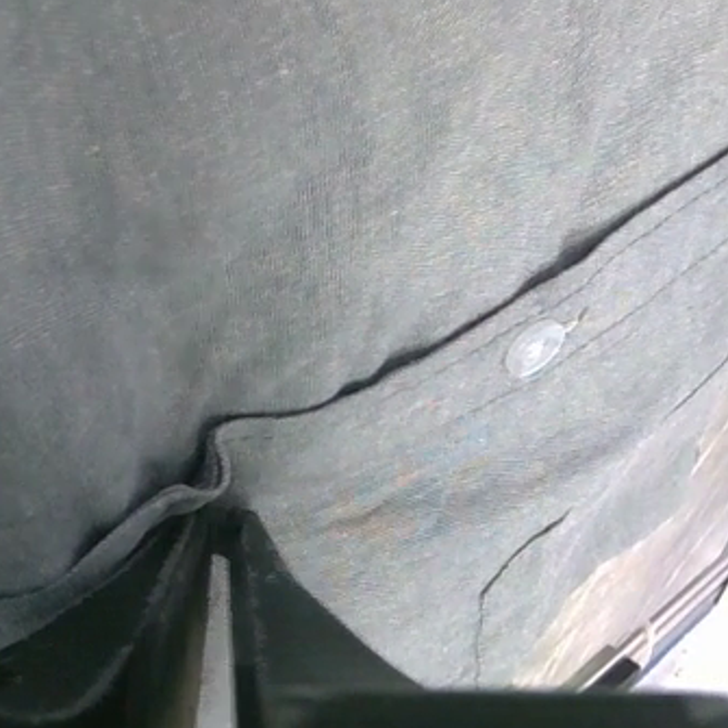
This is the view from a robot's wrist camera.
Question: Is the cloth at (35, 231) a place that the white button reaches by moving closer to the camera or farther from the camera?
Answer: closer

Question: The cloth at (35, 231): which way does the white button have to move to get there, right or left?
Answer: left

